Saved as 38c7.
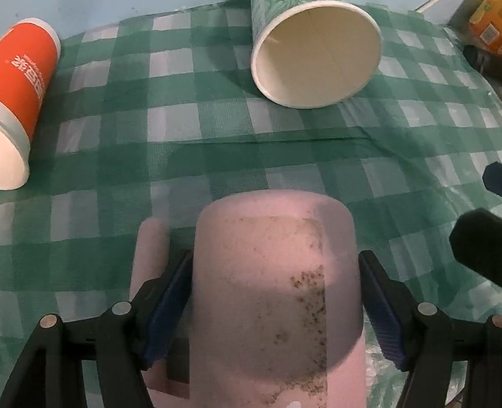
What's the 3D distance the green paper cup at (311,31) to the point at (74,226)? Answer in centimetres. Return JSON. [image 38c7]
{"value_cm": 21.6}
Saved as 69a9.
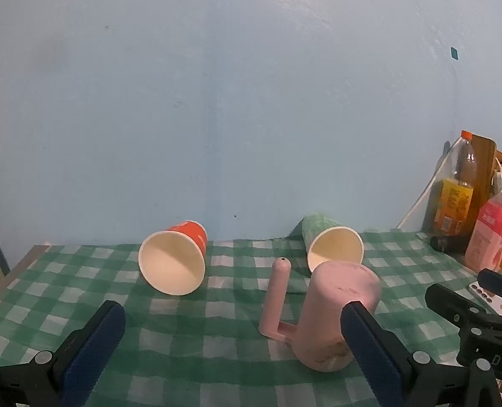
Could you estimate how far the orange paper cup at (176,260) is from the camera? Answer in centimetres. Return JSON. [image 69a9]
{"value_cm": 34.3}
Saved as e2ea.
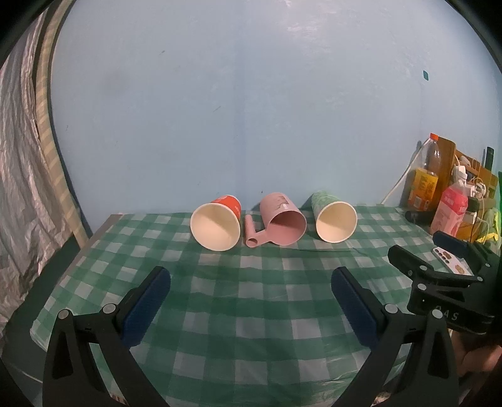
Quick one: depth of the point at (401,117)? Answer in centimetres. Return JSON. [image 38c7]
{"value_cm": 20.2}
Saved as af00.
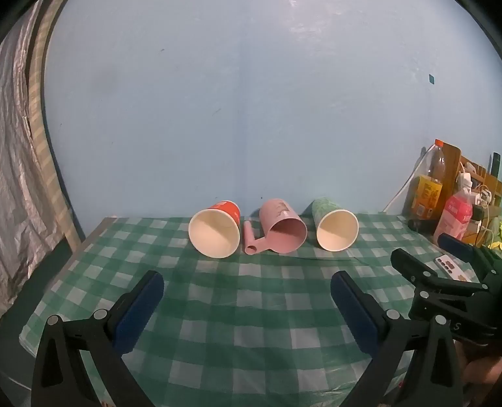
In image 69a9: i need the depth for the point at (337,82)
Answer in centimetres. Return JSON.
{"value_cm": 40.7}
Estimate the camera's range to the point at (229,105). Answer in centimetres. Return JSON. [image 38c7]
{"value_cm": 18.2}
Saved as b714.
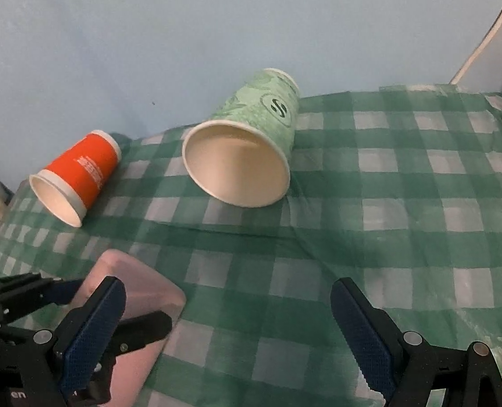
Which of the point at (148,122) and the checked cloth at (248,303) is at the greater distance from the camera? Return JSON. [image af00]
{"value": "point at (148,122)"}
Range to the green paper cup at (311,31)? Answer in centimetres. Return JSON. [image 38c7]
{"value_cm": 17.9}
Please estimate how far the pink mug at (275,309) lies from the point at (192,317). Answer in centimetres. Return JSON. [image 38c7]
{"value_cm": 3.4}
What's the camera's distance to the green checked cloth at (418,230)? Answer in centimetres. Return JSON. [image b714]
{"value_cm": 17.8}
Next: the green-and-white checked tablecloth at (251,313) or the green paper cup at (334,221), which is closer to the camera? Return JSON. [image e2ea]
{"value": "green-and-white checked tablecloth"}
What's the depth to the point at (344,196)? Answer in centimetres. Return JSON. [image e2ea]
{"value_cm": 47.7}
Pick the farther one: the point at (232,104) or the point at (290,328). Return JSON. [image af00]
{"value": "point at (232,104)"}
